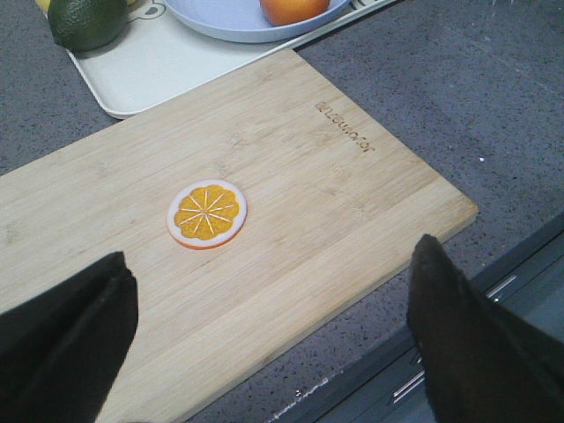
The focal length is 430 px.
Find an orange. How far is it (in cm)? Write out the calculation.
Location: (206, 216)
Edges: (167, 214), (245, 214)
Size in pixels = 245 - 167 = 78 px
Actual size ~ 5.5 cm
Depth = focal length * actual size / size in pixels = 430 * 5.5 / 78 = 30.3 cm
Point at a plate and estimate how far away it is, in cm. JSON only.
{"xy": [240, 21], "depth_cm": 47.7}
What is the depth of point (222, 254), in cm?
28.9
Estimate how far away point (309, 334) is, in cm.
26.7
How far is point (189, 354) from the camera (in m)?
0.251
